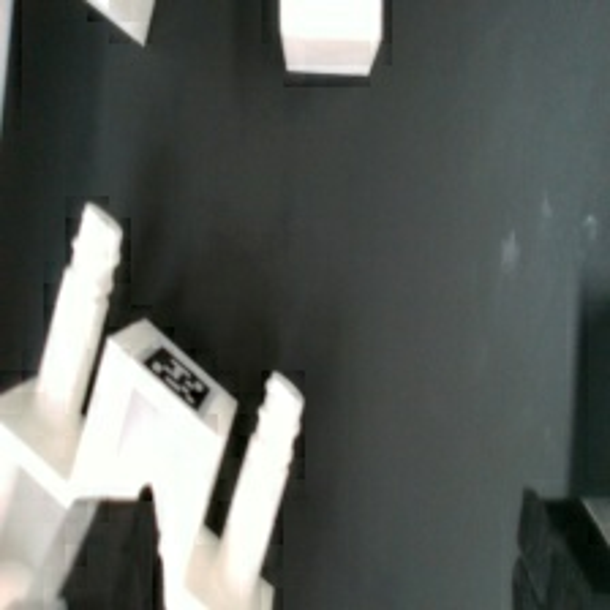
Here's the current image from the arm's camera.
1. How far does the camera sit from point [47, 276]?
0.16 meters
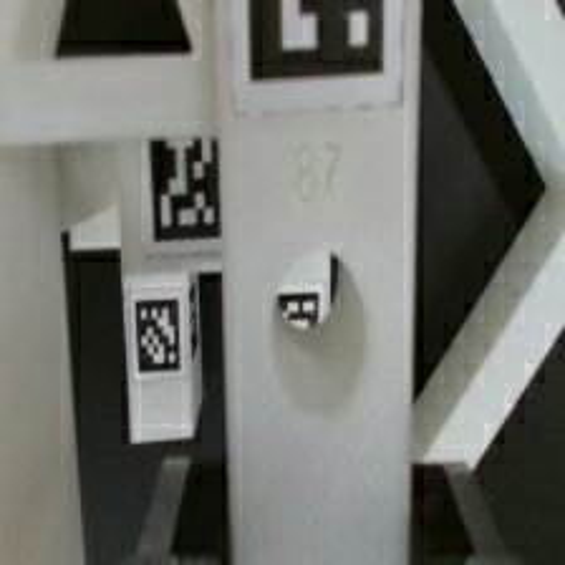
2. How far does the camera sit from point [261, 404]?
0.07 meters
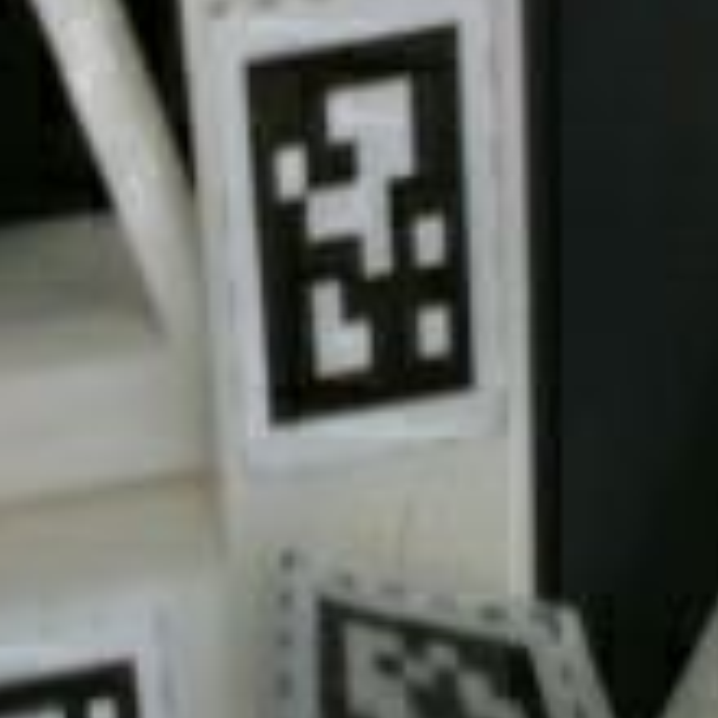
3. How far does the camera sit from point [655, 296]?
0.20 meters
